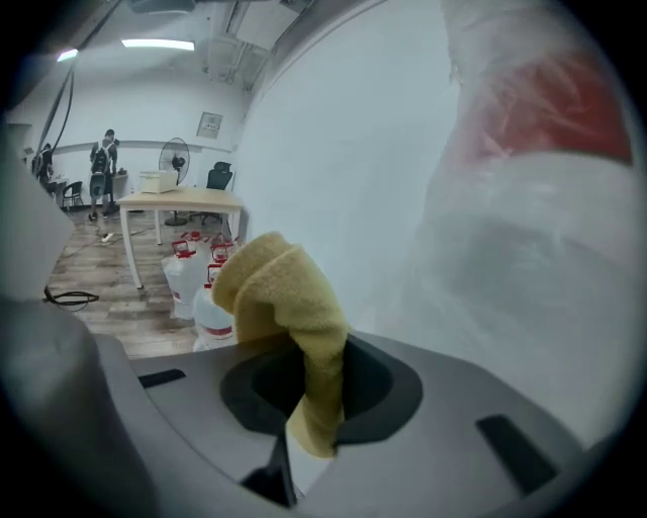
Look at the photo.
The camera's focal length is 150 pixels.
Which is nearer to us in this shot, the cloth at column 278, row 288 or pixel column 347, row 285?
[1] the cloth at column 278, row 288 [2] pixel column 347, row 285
1
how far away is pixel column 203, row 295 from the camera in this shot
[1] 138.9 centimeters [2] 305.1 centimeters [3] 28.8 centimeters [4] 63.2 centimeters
4
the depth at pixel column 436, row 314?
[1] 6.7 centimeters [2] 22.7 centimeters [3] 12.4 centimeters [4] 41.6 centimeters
2
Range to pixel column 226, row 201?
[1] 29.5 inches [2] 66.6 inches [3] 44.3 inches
3
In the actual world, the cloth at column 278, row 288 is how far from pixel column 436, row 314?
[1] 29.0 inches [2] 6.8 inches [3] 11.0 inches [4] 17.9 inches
3
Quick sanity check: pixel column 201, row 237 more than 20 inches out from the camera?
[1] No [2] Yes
2
